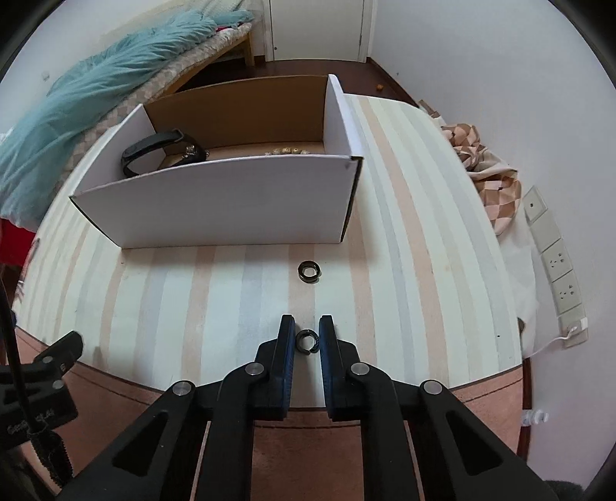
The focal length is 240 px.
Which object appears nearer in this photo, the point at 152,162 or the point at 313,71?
the point at 152,162

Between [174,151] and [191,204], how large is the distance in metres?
0.144

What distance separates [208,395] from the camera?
6.9 centimetres

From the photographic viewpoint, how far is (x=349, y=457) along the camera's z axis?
0.315 feet

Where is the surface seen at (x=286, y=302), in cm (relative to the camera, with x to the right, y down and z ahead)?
(-1.2, 2.4, 13.9)

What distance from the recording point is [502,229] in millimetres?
437

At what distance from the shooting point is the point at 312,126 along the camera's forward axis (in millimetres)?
194

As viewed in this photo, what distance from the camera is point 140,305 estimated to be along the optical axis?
135 mm

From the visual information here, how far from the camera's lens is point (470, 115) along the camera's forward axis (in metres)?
0.631

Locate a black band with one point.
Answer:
(154, 152)

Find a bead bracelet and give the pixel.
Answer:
(287,151)

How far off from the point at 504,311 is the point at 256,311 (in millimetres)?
180

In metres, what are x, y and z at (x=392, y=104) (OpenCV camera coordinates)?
(0.122, -0.223, 0.265)

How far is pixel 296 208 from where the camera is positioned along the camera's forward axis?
0.123 meters

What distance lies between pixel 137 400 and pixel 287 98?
0.255 m

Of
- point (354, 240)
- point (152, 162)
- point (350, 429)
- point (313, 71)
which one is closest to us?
point (350, 429)

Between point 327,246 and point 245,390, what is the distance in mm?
108

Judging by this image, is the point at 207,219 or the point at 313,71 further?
the point at 313,71

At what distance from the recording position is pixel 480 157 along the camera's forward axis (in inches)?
22.03
